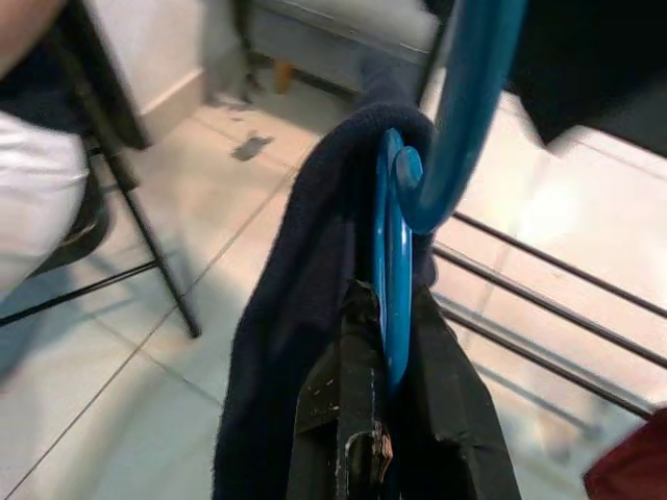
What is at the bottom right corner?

It is a dark red object, only partly in view.

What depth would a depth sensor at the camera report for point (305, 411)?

0.069 m

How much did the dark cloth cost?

I can't tell its price from the photo.

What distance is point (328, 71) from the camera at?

0.873 m

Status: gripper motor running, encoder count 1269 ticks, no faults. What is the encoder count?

1269 ticks

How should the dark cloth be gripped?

Gently, by a fold of fabric

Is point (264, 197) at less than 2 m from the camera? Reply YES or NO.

YES

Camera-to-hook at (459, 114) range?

0.052 m

